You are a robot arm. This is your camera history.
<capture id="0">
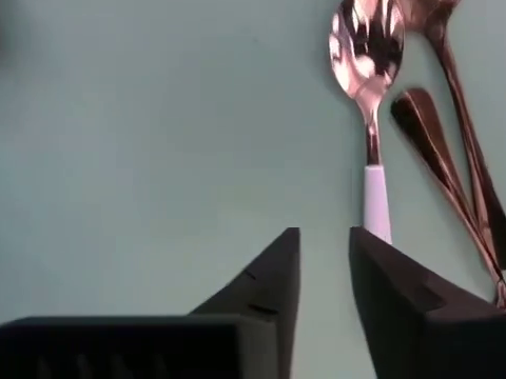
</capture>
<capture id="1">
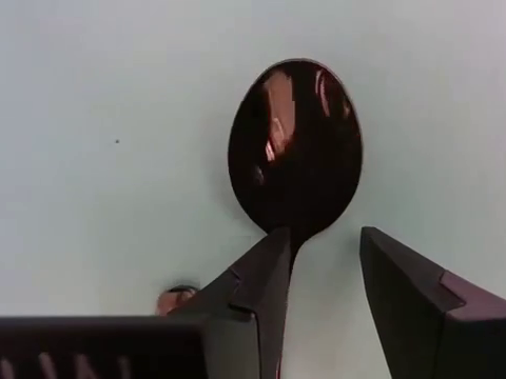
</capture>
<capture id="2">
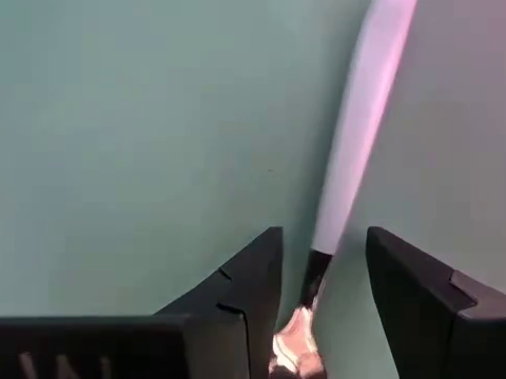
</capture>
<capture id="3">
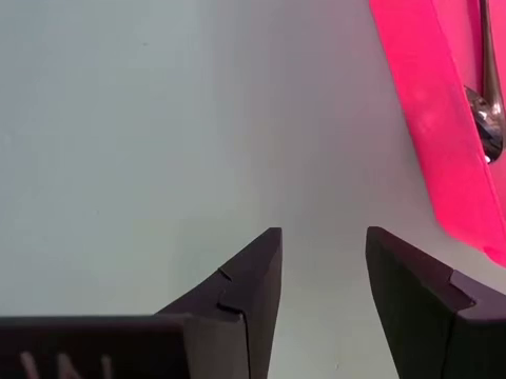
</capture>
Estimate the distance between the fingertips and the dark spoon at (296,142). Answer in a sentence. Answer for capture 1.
The dark spoon at (296,142) sits 3.6 centimetres from the gripper's fingertips.
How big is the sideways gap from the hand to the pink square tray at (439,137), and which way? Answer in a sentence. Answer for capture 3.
Seen from the wrist camera, the pink square tray at (439,137) is offset from the fingertips by 5.7 centimetres right.
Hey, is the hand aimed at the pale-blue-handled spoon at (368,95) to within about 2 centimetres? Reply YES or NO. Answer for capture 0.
NO
